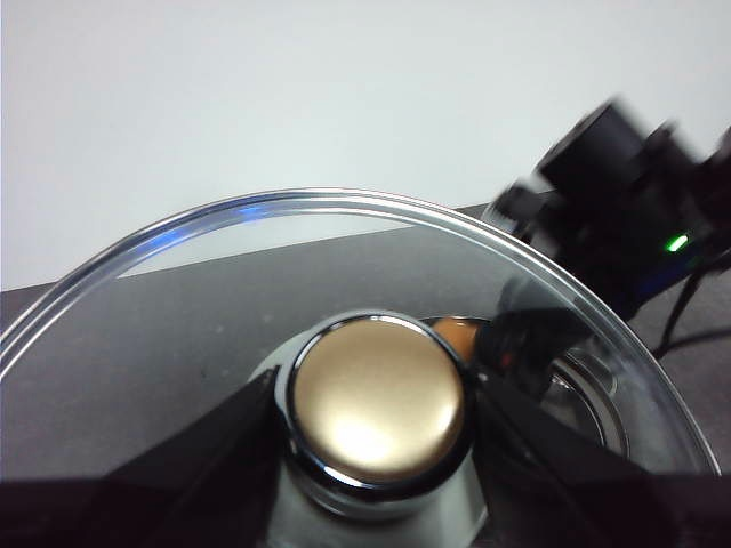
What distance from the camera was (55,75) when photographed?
0.631 metres

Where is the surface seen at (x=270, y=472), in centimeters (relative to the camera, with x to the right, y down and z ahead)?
(-2.2, 4.2, 10.9)

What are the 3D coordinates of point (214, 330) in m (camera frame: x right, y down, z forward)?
(-0.219, 0.076, 0.710)

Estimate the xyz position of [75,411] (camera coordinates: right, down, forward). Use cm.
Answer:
(-34.0, 15.6, 59.4)

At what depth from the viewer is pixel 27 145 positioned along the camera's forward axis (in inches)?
26.40

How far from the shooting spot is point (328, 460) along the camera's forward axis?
95mm

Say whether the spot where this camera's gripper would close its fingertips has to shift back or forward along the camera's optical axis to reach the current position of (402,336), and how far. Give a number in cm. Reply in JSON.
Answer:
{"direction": "back", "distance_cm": 2.0}

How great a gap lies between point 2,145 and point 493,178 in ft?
2.429

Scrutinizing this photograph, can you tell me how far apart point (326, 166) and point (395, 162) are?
0.385ft

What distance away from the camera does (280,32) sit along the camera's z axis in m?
0.676

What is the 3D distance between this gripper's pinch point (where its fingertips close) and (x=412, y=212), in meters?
0.109

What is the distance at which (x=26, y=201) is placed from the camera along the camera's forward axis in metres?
0.713

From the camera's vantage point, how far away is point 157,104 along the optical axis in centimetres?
68.6

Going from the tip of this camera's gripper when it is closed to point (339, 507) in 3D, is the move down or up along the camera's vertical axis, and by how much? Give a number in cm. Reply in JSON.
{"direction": "down", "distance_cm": 1.8}

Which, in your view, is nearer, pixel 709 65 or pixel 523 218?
pixel 523 218

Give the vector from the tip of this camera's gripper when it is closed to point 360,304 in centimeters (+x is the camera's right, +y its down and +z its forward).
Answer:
(-2.0, 1.6, 61.8)

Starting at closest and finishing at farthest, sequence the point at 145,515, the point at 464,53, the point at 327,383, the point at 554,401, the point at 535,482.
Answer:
the point at 145,515 → the point at 535,482 → the point at 327,383 → the point at 554,401 → the point at 464,53

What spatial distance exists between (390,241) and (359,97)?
9.72 inches

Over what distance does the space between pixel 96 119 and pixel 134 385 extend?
13.61 inches

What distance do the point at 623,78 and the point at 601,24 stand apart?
0.115 metres

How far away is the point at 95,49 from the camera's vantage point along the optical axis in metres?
0.626

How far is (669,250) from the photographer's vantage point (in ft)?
0.951

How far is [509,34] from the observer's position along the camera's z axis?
30.52 inches

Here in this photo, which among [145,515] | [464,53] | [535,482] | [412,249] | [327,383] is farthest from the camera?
[412,249]

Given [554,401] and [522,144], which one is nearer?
[554,401]

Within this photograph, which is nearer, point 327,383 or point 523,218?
point 327,383

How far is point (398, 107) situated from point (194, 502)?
30.65 inches
